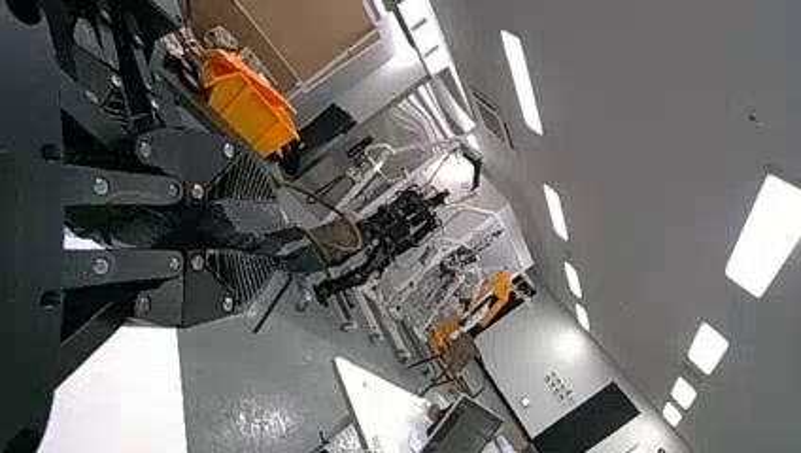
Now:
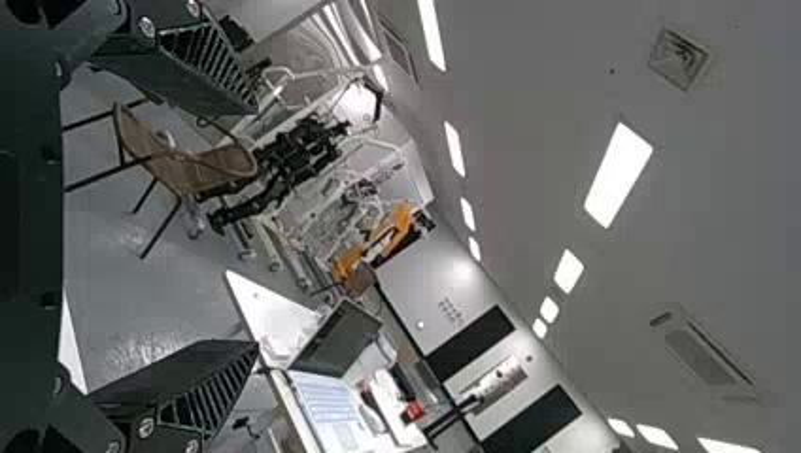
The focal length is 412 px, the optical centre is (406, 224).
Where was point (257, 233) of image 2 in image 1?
[358, 302]
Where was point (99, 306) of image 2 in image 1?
[216, 381]
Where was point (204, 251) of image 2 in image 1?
[310, 324]
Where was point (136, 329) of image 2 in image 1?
[248, 407]
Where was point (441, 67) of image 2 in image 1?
[537, 130]
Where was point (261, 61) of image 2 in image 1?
[364, 139]
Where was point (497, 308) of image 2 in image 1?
[615, 386]
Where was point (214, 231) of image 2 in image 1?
[319, 302]
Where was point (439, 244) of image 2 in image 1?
[542, 312]
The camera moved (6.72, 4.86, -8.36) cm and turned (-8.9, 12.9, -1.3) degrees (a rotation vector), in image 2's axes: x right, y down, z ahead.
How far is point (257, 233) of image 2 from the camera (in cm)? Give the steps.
Match in image 1: (358, 302)
Lens distortion: small
Corrected for the turn = (358, 302) rotated by (8.9, -12.9, 1.3) degrees = (260, 237)
Parallax in y = 237 - 233 = 4 px, too small to triangulate
Estimated depth ≈ 418.5 cm
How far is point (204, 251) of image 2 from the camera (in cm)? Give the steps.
Match in image 1: (310, 324)
Lens distortion: small
Corrected for the turn = (310, 324) rotated by (8.9, -12.9, 1.3) degrees = (207, 260)
Parallax in y = 260 - 251 = 9 px, too small to triangulate
Estimated depth ≈ 290.9 cm
